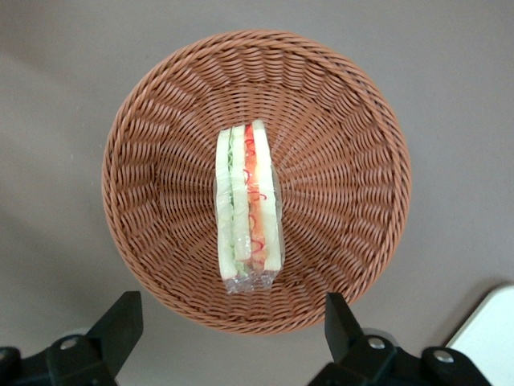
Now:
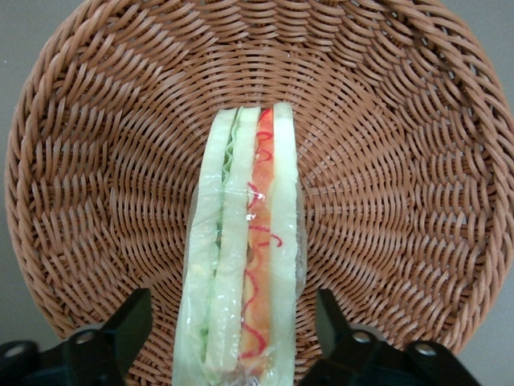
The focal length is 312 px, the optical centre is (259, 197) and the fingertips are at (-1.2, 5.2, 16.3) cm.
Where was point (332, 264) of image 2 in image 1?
[309, 216]
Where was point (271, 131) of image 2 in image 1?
[252, 138]
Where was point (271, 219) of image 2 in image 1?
[259, 186]
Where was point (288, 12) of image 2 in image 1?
[251, 67]
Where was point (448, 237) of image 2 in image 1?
[377, 184]
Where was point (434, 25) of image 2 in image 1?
[334, 63]
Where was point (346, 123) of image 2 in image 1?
[300, 124]
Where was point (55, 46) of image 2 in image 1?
[123, 112]
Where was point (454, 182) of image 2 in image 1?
[371, 148]
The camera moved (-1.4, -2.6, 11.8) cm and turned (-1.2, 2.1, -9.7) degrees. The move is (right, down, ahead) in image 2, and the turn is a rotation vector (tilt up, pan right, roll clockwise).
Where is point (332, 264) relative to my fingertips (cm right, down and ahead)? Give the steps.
In image 1: (309, 216)
Lens distortion: small
With the camera's turn undone = (309, 216) rotated by (1.2, -2.1, 9.7) degrees = (294, 217)
Disparity in y = 217 - 264 = -47 px
Pixels from centre = 217 - 197 = 20 px
Depth = (focal length · move down - pixels from centre · move ahead) / disparity = (312 · (-2.6) - 20 · 11.8) / (-47) = (-811.2 - 236) / (-47) = -1047.2 / (-47) = 22.3 cm
Right of the camera = (x - centre x) · depth / focal length = (332 - 259) · 22.3 / 312 = 5.2 cm
Down from the camera = (y - centre y) · depth / focal length = (264 - 197) · 22.3 / 312 = 4.8 cm
Offset = (right, down, depth) - fingertips = (5.2, 4.8, 22.3) - (-1.2, 5.2, 16.3) = (6.4, -0.4, 6.0) cm
Between the fingers? no
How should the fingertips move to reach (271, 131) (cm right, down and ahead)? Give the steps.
In image 1: (252, 138)
Lens distortion: small
With the camera's turn undone = (252, 138) rotated by (1.2, -2.1, 9.7) degrees = (251, 130)
Disparity in x = 251 - 271 = -20 px
Pixels from centre = 251 - 259 = -8 px
Depth = (focal length · move right - pixels from centre · move ahead) / disparity = (312 · (-1.4) - (-8) · 11.8) / (-20) = (-436.8 - (-94.4)) / (-20) = -342.4 / (-20) = 17.1 cm
Right of the camera = (x - centre x) · depth / focal length = (271 - 259) · 17.1 / 312 = 0.7 cm
Down from the camera = (y - centre y) · depth / focal length = (131 - 197) · 17.1 / 312 = -3.6 cm
Offset = (right, down, depth) - fingertips = (0.7, -3.6, 17.1) - (-1.2, 5.2, 16.3) = (1.9, -8.8, 0.8) cm
Between the fingers? no
